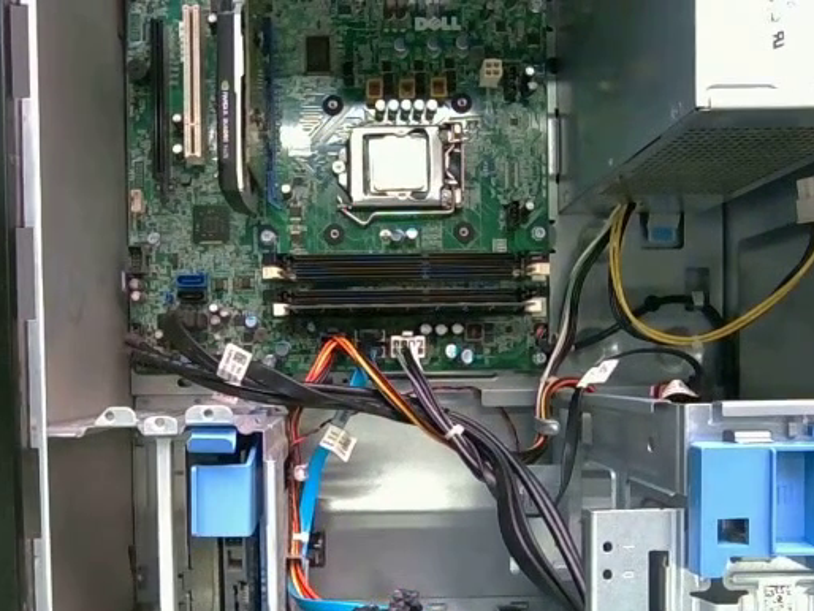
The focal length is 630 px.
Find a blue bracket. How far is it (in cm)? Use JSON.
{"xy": [764, 499], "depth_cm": 21.3}
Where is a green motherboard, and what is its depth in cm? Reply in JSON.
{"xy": [338, 157], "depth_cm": 36.5}
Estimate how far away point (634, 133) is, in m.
0.273
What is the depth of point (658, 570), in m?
0.224
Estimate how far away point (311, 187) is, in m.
0.366
